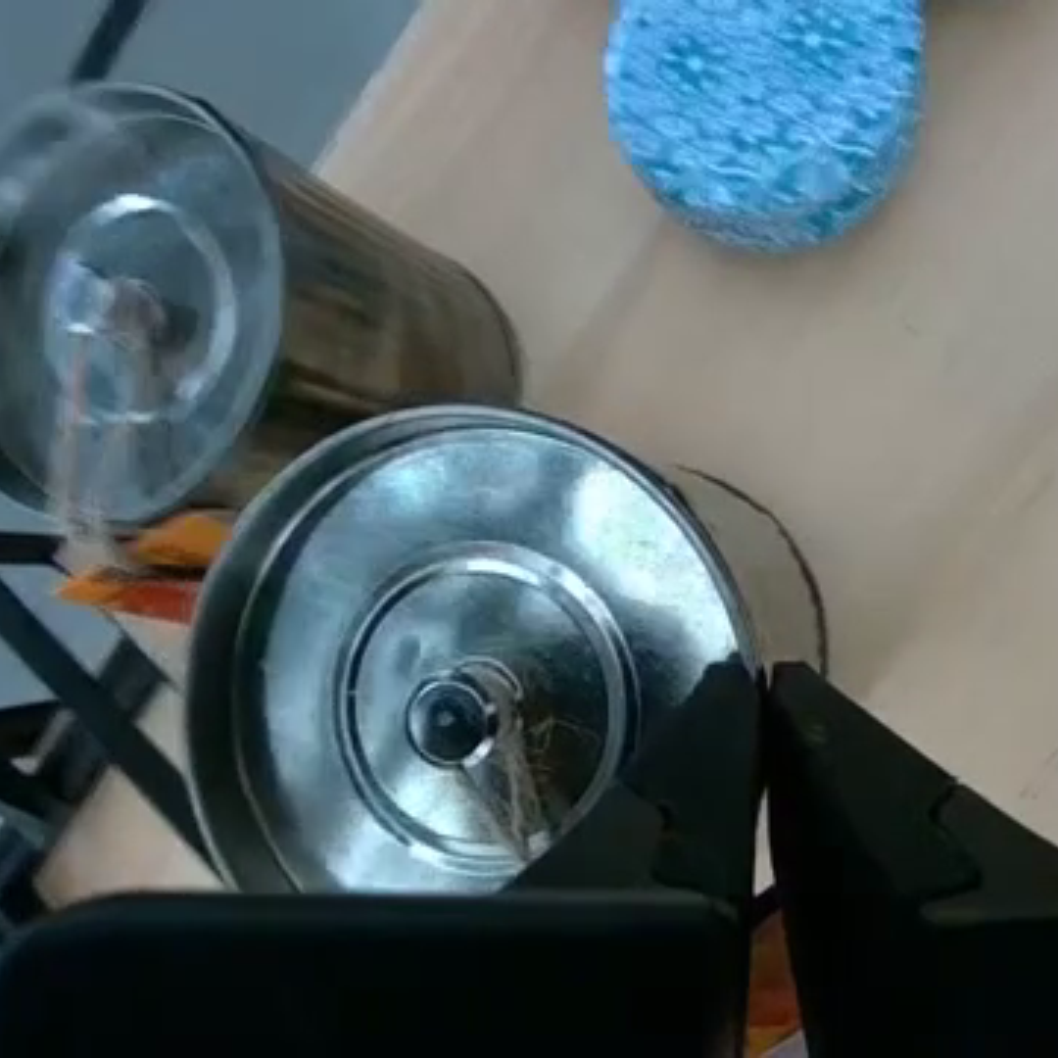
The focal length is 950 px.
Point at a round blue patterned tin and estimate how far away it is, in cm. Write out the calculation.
Position in the image: (762, 89)
Opposite edges: (612, 126), (915, 126)
Size in the image = 915 − 612 = 303 px
Real size ≈ 5.8 cm
Distance from the camera = focal length × real size ÷ size in the image = 950 × 5.8 ÷ 303 = 18.2 cm
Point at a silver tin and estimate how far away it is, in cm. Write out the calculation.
Position in the image: (189, 312)
Opposite edges: (96, 515), (309, 177)
Size in the image = √((309 − 96)² + (515 − 177)²) = 400 px
Real size ≈ 6.9 cm
Distance from the camera = focal length × real size ÷ size in the image = 950 × 6.9 ÷ 400 = 16.4 cm
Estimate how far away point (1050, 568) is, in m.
0.340
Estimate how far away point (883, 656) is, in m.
0.212
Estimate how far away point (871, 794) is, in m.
0.072
